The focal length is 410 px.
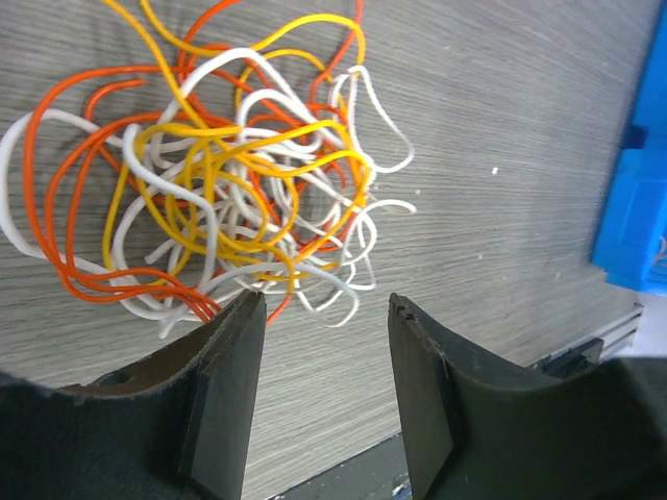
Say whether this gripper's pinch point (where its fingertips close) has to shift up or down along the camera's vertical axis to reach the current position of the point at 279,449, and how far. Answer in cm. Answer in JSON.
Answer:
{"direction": "down", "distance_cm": 8.8}

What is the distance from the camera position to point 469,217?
0.899 ft

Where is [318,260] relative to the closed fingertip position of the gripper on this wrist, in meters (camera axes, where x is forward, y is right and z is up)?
(0.044, -0.004, 0.014)

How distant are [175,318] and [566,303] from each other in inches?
16.84

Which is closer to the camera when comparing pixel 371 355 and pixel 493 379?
pixel 493 379

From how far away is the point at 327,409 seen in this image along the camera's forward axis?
0.23 meters

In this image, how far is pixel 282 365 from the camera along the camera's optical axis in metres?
0.20

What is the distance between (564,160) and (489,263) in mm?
123

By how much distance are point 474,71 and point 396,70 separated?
0.07 metres

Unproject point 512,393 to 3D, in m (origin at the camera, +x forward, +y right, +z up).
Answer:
(0.051, 0.022, -0.018)

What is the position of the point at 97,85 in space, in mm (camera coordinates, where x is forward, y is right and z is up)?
(124, -73, 51)

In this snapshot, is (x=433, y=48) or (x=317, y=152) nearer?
(x=317, y=152)

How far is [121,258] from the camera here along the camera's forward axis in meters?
0.14

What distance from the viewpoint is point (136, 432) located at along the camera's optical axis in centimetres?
5.2

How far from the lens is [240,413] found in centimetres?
11.1

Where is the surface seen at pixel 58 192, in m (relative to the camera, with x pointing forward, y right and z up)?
(0.125, -0.085, 0.019)

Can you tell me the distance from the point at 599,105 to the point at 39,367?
1.442ft

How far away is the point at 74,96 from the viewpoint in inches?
4.78

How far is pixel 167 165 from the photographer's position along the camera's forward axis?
0.14m

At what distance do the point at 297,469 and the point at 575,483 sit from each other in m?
0.22

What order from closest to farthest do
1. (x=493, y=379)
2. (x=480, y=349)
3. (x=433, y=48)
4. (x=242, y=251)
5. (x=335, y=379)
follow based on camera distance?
(x=493, y=379) < (x=480, y=349) < (x=242, y=251) < (x=433, y=48) < (x=335, y=379)

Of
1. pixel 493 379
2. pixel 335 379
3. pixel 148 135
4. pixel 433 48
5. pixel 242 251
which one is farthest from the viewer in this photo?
pixel 335 379

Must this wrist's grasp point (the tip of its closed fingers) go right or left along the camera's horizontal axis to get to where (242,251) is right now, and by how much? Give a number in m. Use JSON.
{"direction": "left", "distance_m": 0.030}

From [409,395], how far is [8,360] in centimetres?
12.5

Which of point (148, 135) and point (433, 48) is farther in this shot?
point (433, 48)

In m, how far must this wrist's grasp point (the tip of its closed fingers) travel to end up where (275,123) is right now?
0.07

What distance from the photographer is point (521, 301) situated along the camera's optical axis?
36.5 cm
